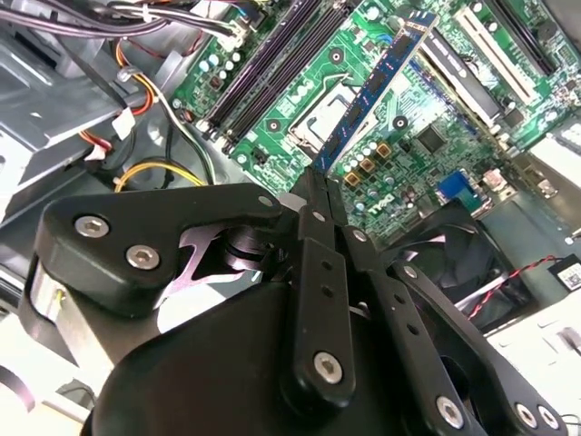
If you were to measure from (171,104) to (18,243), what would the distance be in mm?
158

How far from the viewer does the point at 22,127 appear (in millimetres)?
186

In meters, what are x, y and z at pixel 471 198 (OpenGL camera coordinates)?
(0.149, 0.014, -0.293)

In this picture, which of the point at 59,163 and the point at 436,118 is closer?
the point at 59,163

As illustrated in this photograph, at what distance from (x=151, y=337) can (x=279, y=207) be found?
0.058m

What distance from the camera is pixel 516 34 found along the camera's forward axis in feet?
0.830

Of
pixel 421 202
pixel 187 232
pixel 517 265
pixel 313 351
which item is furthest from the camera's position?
pixel 421 202

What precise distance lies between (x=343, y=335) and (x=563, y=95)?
30.6 cm

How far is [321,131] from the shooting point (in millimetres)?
302

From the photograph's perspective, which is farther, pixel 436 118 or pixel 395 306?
pixel 436 118

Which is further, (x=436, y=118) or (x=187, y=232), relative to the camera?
(x=436, y=118)

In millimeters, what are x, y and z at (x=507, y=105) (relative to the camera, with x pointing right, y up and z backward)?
(168, 85, -274)

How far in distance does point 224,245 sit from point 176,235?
2.8 centimetres

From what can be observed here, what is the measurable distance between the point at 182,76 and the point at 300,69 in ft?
0.335

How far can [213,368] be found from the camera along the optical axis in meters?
0.062

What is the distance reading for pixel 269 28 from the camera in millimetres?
272

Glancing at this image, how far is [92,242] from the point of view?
7.0 centimetres

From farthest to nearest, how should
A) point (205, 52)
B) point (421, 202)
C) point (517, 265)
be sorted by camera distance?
point (421, 202) > point (205, 52) > point (517, 265)

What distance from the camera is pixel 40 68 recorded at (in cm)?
29.8

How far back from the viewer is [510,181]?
281mm

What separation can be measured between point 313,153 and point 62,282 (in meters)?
0.261

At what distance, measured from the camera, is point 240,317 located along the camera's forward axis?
2.92 inches

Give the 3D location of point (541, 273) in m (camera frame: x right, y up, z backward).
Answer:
(0.140, -0.032, -0.198)
